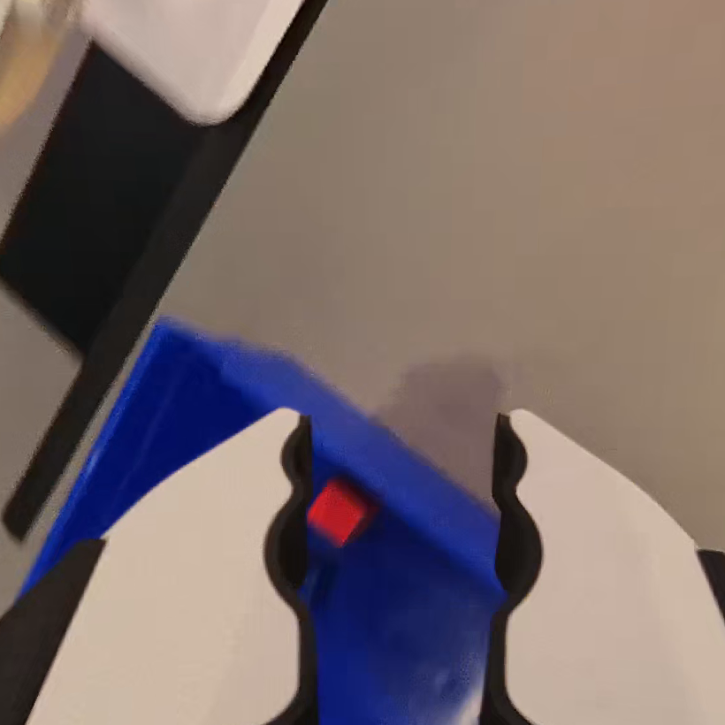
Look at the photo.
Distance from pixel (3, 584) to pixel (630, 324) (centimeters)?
44.0 cm.

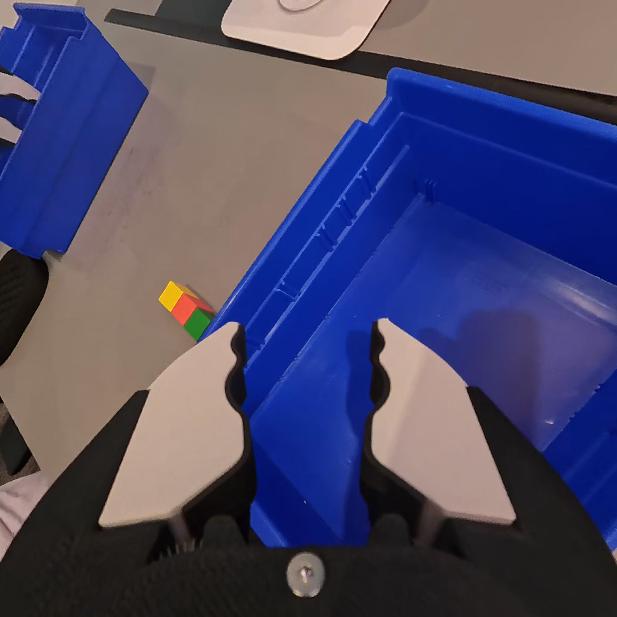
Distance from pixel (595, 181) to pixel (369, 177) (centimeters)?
12.4 cm.

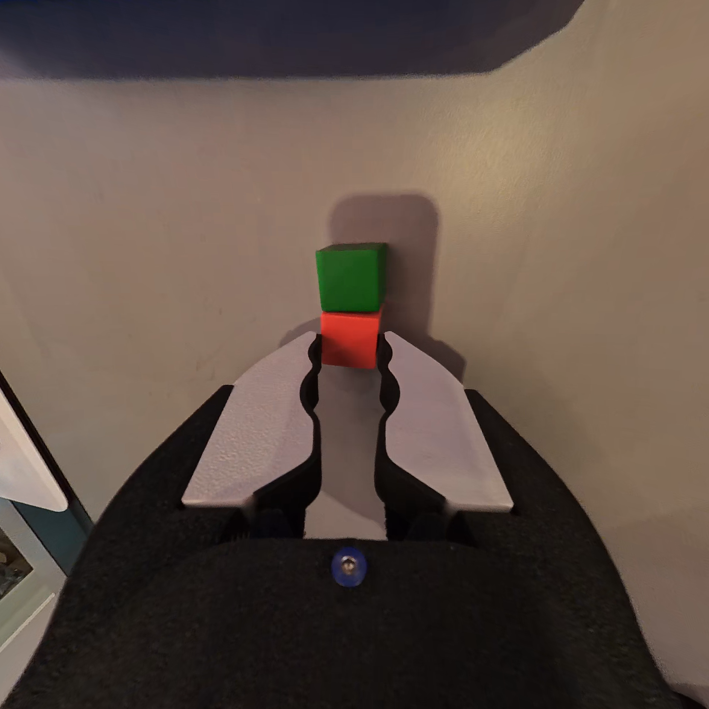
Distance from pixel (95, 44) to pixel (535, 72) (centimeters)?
17.7 cm.

